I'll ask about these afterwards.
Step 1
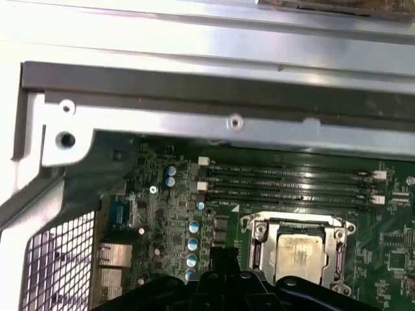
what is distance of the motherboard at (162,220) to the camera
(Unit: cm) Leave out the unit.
22.3
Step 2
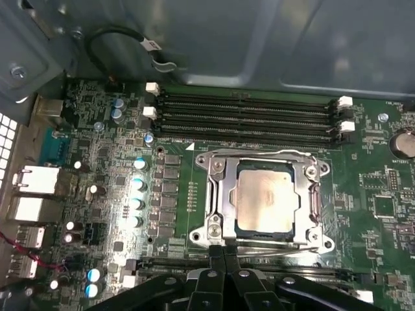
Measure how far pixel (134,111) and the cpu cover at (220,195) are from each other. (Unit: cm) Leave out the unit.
9.4
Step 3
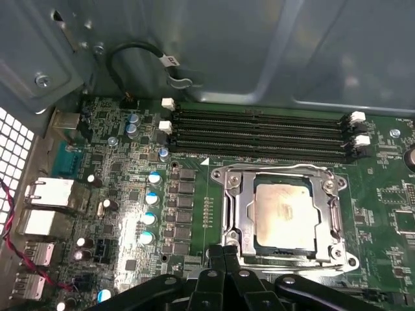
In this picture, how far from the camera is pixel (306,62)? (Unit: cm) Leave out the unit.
17.0
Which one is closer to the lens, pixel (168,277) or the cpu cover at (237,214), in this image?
pixel (168,277)
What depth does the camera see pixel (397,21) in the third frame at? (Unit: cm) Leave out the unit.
13.7
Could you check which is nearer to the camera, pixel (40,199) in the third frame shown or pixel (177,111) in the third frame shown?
pixel (40,199) in the third frame shown
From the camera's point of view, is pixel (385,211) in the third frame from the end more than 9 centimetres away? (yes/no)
Yes.
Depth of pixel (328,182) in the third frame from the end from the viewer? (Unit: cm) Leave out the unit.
22.5
